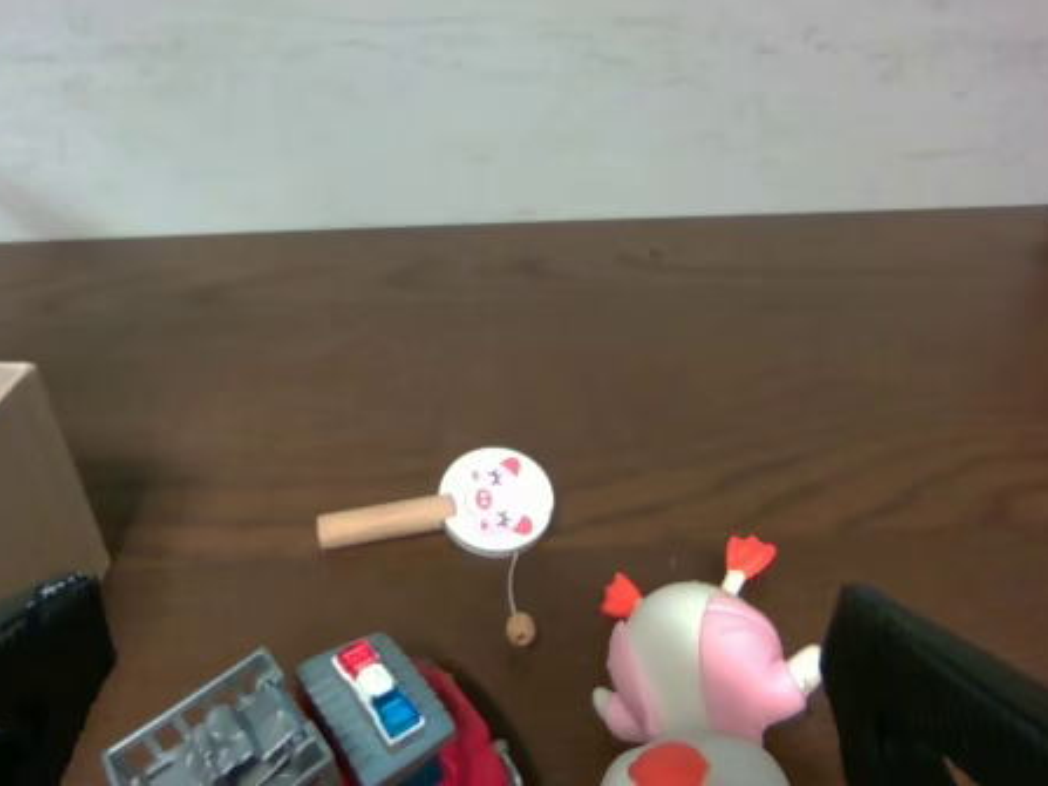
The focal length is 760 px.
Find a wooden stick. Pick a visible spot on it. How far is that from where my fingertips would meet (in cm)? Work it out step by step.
Where the fingertips would meet: pixel (453, 640), depth ≈ 9.5 cm
Wooden stick: pixel (406, 517), depth ≈ 32.5 cm
Ahead = object depth − fingertip depth = 32.5 − 9.5 = 23.0 cm
Right of the fingertips ≈ -2.0 cm
Down from the fingertips ≈ 3.2 cm
Straight-line distance = √(ahead² + right² + down²) = √(23.0² + (-2.0)² + 3.2²) = 23.3 cm
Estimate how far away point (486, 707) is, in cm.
26.5
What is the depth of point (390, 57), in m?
0.54
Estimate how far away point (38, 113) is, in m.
0.55
